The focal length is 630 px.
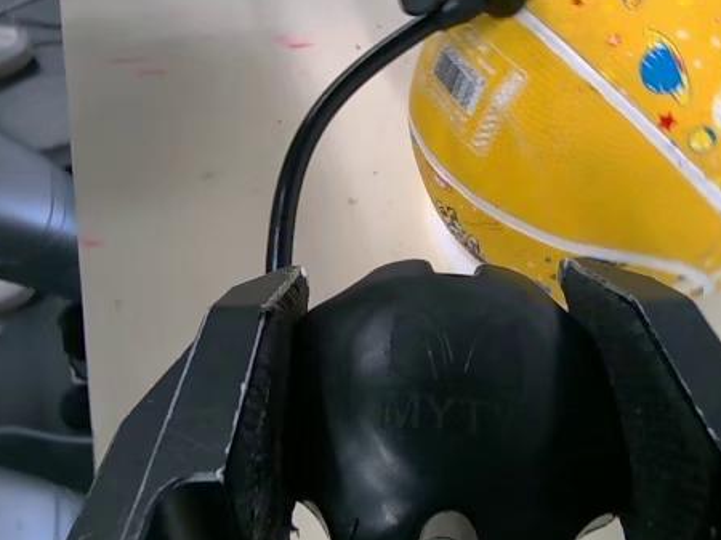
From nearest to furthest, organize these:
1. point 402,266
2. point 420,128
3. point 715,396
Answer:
point 715,396 < point 402,266 < point 420,128

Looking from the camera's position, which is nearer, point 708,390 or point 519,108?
point 708,390

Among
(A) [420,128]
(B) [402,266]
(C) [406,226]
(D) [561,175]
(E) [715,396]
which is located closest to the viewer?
(E) [715,396]

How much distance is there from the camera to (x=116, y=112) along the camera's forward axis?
1.112 ft

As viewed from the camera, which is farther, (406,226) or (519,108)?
(406,226)

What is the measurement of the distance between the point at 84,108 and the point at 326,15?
15.5 centimetres

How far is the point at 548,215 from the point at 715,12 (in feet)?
0.269

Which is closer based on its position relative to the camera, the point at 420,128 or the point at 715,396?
the point at 715,396

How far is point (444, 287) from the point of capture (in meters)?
0.084

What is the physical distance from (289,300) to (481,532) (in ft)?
0.125

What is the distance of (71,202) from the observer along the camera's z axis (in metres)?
0.496

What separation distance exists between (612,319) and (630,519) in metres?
0.023

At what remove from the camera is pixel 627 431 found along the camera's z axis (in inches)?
2.89

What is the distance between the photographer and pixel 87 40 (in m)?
0.357

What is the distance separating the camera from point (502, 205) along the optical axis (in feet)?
0.757

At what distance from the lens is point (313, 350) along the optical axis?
0.271ft

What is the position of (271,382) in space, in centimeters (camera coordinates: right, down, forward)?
(-1.0, 1.3, 7.6)

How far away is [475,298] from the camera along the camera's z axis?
0.082 m

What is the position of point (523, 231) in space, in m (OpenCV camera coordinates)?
(0.061, -0.014, 0.232)

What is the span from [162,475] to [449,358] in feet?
0.114

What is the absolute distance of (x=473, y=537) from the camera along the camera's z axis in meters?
0.068

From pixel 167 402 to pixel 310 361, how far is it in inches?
0.84

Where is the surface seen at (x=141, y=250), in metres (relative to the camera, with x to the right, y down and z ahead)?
(-0.106, -0.010, 0.306)
